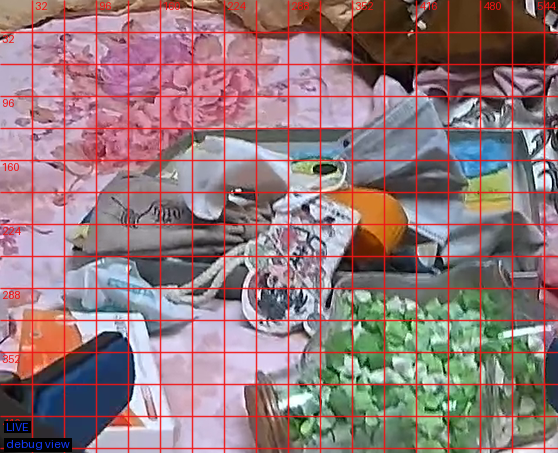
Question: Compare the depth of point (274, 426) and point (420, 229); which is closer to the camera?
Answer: point (274, 426)

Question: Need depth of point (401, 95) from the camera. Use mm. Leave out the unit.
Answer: 798

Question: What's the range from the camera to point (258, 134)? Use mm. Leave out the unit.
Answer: 677

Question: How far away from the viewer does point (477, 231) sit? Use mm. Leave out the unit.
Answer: 448

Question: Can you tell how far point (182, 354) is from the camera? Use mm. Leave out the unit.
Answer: 400

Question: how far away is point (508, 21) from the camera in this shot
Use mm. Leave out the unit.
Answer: 668

